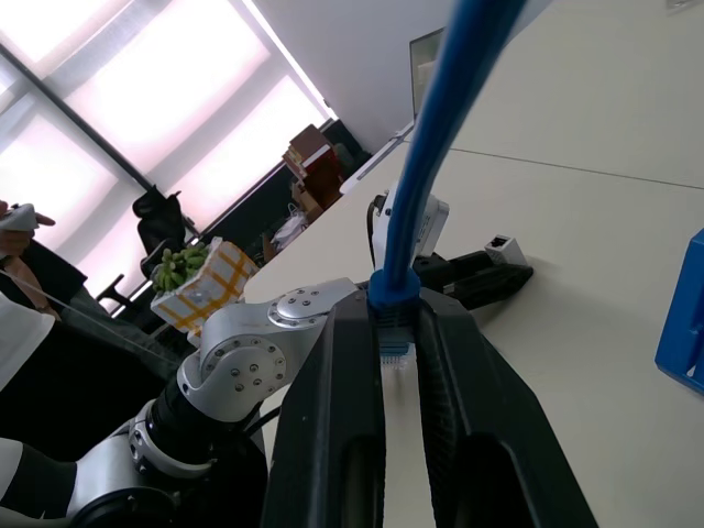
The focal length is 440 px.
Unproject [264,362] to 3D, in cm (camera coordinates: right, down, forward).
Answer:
(-5.1, 6.1, 26.9)

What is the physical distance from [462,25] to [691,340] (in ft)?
0.687

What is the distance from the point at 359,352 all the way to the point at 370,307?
2.0 cm

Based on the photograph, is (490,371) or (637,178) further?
(637,178)

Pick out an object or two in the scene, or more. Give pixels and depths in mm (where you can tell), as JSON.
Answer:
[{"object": "cable", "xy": [446, 131]}, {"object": "coupler", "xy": [499, 243], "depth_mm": 341}]

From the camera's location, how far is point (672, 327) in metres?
0.199

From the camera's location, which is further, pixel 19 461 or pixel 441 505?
pixel 19 461

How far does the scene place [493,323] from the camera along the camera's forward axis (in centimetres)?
33.2

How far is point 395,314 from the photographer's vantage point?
9.0 cm

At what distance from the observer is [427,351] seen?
7.6 cm

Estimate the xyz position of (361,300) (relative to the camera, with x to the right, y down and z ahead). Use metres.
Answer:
(0.003, 0.008, 0.089)

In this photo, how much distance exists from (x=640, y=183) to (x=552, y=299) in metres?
0.124

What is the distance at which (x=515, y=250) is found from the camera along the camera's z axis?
13.14 inches

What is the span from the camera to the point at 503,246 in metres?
0.331

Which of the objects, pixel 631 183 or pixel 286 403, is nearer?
pixel 286 403

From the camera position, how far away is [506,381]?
6.6cm

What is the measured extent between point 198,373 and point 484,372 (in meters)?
0.246

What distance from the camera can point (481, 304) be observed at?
0.331m
